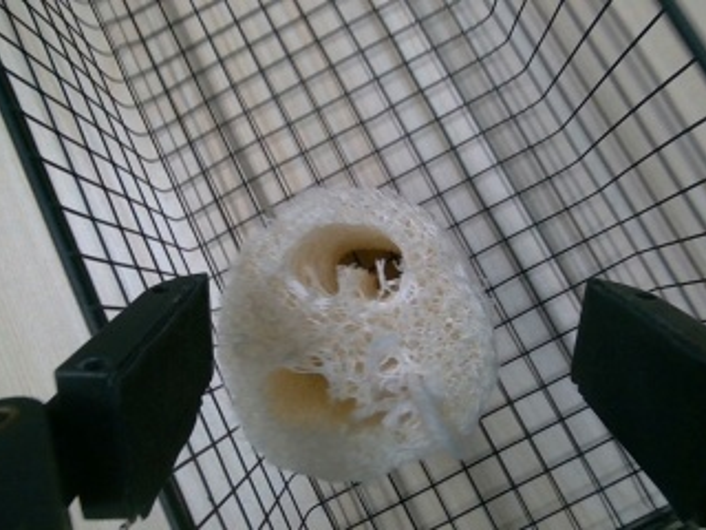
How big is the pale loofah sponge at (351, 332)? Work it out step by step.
Actual size: about 5.8 cm
Edges: (304, 195), (397, 465)
Apparent size = sqrt((397 - 304)^2 + (465 - 195)^2) = 286 px
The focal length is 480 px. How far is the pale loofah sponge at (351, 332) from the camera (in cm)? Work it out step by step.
Depth = focal length * actual size / apparent size = 480 * 5.8 / 286 = 9.7 cm
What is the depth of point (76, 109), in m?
0.198
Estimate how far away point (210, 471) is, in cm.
17.8
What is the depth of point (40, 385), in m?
0.187
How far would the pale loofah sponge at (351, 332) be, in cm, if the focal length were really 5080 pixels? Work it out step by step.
Depth = focal length * actual size / apparent size = 5080 * 5.8 / 286 = 103.0 cm
